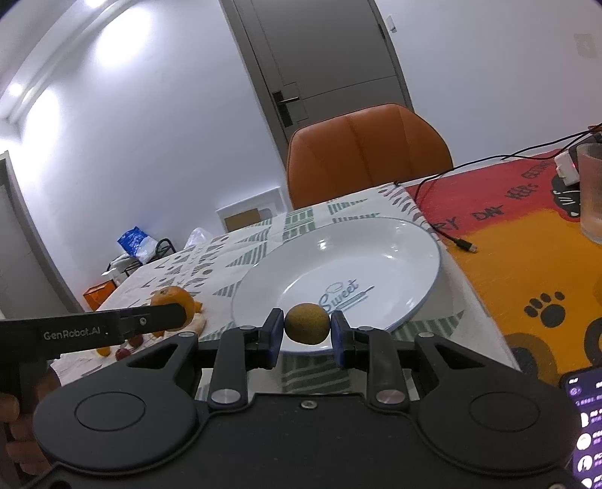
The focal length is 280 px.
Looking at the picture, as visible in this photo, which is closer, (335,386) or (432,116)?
(335,386)

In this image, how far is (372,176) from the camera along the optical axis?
809mm

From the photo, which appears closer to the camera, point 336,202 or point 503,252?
point 503,252

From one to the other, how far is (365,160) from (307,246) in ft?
1.789

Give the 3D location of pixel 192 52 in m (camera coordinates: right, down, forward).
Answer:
(-0.759, -1.279, 1.384)

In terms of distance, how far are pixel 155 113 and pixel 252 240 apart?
5.531 ft

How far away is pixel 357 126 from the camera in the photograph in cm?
78.9

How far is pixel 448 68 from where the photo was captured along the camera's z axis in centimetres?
92.6

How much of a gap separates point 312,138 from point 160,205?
60.82 inches

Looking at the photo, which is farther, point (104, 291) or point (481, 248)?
point (104, 291)

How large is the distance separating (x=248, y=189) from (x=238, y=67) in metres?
0.817

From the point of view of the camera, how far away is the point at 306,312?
0.132m

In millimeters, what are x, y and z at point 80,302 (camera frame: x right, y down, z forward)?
(-2344, 557, 2132)

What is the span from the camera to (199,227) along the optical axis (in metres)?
1.920

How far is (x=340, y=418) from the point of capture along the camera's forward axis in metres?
0.050

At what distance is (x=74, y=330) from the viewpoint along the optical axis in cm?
10.1

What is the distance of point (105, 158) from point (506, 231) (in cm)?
239.1

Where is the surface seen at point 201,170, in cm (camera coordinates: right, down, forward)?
(-72.3, -52.4, 174.7)

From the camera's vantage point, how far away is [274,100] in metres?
1.548

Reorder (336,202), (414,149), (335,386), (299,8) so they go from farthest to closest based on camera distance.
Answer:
(299,8)
(414,149)
(336,202)
(335,386)

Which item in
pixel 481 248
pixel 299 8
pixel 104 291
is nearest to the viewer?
pixel 481 248

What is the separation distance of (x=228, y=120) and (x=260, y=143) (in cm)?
26.7

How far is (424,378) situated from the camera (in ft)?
0.240
